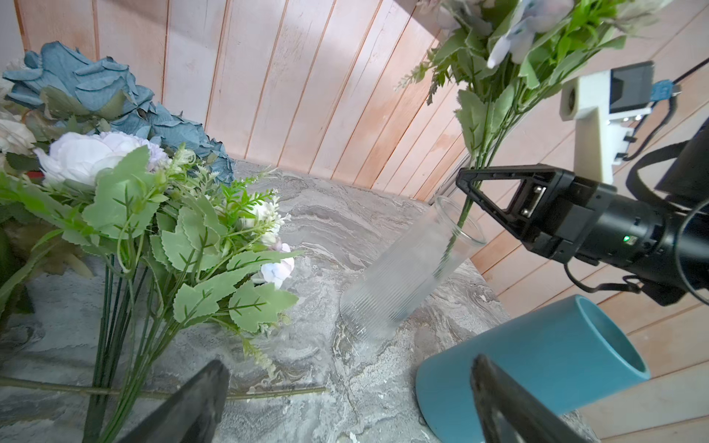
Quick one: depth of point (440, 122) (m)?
It's 0.653 m away.
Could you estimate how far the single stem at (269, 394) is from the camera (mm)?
247 mm.
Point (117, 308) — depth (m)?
It's roughly 0.224 m from the lens.
